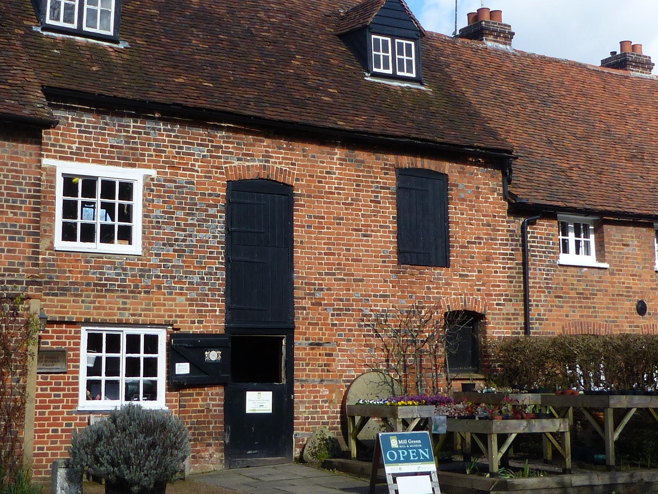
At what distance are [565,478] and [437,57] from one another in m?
11.0

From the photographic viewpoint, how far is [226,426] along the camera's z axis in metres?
15.6

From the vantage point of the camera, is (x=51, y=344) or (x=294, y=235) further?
(x=294, y=235)

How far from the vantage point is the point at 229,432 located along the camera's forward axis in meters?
15.6

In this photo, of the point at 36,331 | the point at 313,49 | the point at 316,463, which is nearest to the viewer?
the point at 36,331

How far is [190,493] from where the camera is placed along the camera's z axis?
13.1 metres

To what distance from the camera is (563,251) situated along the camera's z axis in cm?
2032

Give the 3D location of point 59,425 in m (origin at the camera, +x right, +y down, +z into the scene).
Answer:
(-3.76, 2.48, 13.88)

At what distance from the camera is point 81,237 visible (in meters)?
14.6

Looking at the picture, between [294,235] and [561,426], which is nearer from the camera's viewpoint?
[561,426]

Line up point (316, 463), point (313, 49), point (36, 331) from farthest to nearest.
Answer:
point (313, 49) → point (316, 463) → point (36, 331)

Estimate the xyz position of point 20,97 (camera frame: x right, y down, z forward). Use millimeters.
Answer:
(-4286, -2072, 13632)

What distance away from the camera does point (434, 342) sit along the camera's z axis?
17.8 metres

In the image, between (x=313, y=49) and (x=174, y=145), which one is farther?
(x=313, y=49)

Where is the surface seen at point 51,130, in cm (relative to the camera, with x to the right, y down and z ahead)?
(-404, -169, 1431)

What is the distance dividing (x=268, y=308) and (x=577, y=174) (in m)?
8.30

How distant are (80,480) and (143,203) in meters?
4.70

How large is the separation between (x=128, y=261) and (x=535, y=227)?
28.0ft

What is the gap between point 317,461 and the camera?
1604cm

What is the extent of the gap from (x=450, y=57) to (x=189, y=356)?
11050mm

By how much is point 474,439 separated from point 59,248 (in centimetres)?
704

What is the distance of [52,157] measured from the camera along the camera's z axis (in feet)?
46.8

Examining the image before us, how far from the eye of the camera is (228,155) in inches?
628
